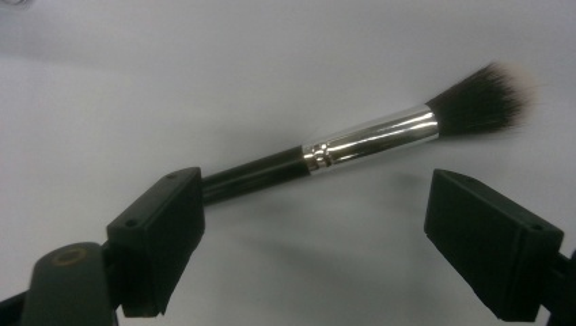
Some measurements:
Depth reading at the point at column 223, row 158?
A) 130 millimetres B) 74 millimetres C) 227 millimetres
A) 130 millimetres

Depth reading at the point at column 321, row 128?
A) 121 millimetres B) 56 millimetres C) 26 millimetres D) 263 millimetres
A) 121 millimetres

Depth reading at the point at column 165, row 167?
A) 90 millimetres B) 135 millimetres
B) 135 millimetres

